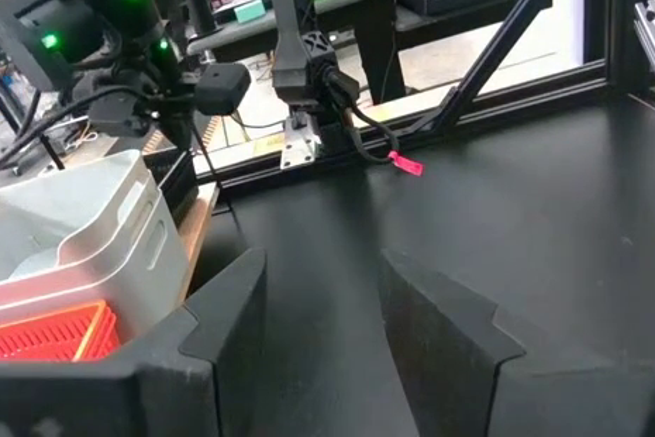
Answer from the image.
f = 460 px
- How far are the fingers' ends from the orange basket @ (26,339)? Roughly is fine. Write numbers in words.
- Thirty-three centimetres
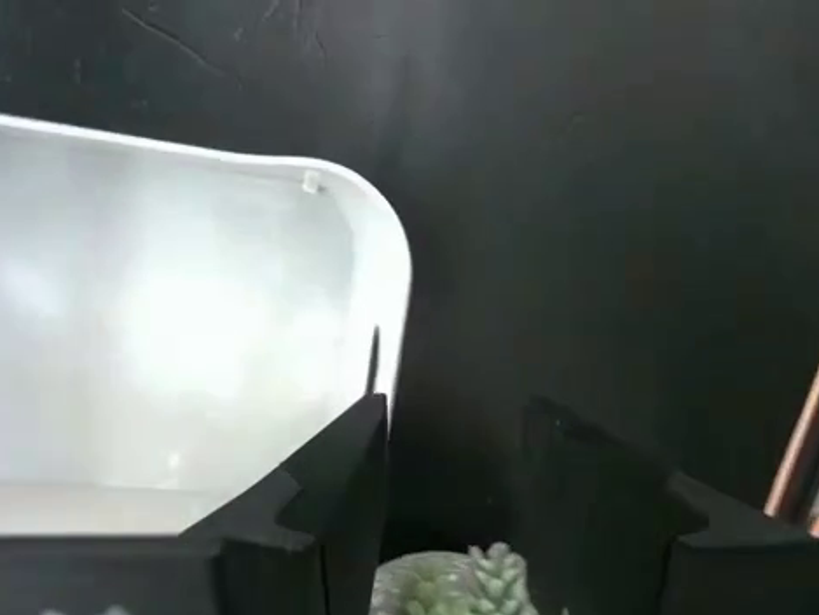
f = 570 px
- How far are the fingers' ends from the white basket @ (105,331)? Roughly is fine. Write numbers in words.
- Sixteen centimetres
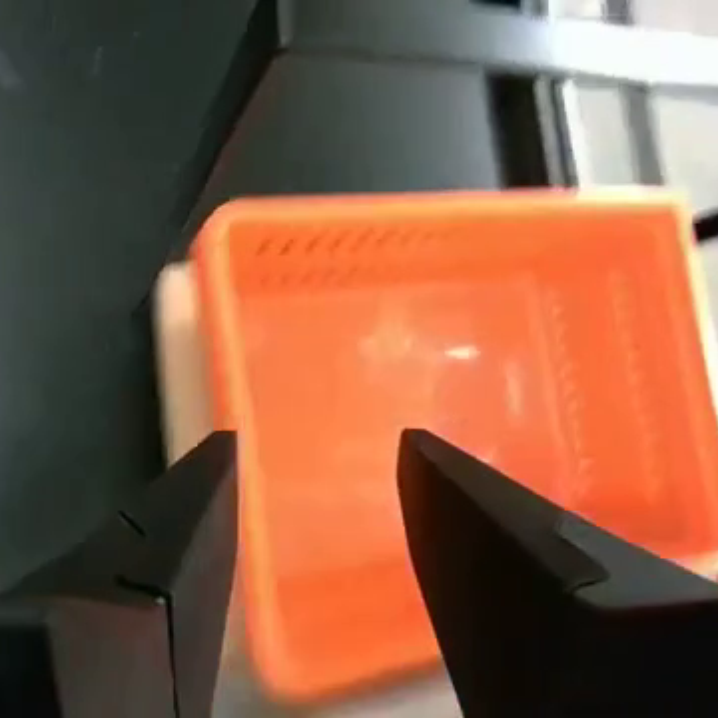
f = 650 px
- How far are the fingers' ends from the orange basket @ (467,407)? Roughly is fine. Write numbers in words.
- Fifteen centimetres
